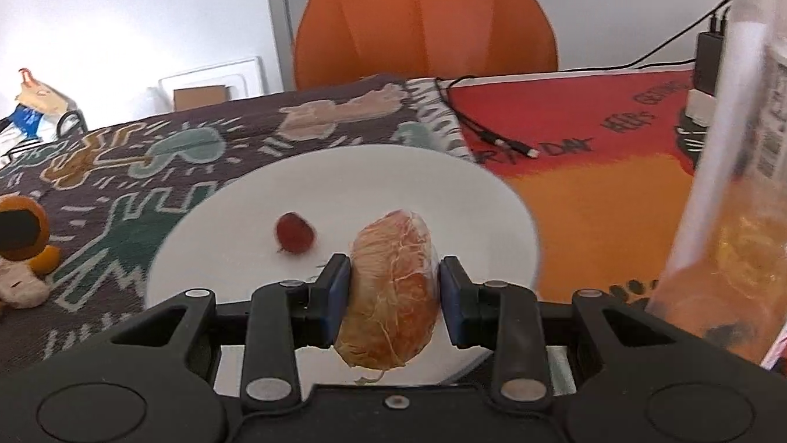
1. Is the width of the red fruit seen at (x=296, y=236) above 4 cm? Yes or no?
No.
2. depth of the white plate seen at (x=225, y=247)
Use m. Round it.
0.25 m.
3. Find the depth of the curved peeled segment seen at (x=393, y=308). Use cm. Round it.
12 cm.
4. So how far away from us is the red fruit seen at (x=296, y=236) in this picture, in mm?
255 mm.
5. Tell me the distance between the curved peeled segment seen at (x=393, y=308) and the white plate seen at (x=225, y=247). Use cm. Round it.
17 cm.
